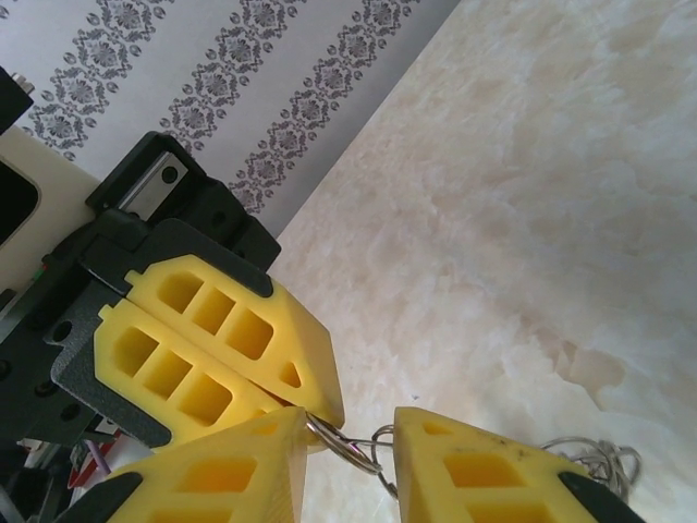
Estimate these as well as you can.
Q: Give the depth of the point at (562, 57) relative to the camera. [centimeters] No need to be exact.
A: around 39 cm
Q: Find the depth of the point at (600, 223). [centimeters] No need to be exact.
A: around 28 cm
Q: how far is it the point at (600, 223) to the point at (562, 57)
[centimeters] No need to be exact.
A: around 20 cm
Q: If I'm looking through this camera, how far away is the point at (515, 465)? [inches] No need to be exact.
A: around 3 in
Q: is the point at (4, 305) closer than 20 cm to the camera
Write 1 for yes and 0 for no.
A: 1
